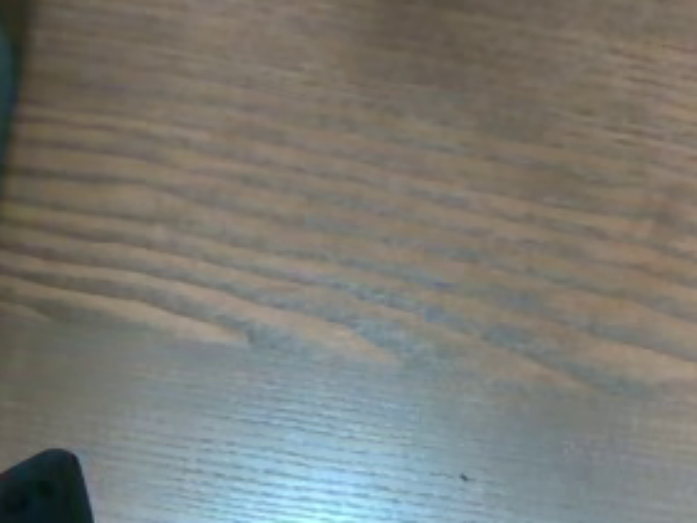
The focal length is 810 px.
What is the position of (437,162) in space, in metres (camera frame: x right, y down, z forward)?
(0.036, -0.039, 0.317)

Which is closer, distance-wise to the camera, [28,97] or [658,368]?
[658,368]

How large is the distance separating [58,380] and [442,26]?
20.4 centimetres

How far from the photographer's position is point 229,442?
1.068ft

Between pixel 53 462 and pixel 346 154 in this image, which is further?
pixel 346 154

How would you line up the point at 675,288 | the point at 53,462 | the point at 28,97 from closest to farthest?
the point at 53,462 < the point at 675,288 < the point at 28,97

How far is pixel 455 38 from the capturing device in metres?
0.316

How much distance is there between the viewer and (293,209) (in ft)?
1.059

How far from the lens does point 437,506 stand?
318mm

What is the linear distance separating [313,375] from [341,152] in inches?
3.46

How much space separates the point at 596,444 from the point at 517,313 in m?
0.061

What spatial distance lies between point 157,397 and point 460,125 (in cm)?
15.8

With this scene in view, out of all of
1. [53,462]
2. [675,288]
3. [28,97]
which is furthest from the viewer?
[28,97]

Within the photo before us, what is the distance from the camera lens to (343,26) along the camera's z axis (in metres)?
0.321

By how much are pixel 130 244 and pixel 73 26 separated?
0.293 feet

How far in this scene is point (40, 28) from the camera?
33.2 cm

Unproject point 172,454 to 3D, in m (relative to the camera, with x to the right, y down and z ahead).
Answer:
(-0.066, 0.074, 0.328)

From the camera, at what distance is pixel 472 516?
0.316 m

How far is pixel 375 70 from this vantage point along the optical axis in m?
0.319

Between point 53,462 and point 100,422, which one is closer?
point 53,462

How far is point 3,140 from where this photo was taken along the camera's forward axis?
33.0 centimetres

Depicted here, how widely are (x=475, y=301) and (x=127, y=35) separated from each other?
172 millimetres

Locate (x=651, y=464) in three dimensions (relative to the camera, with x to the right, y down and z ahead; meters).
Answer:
(0.120, 0.081, 0.309)
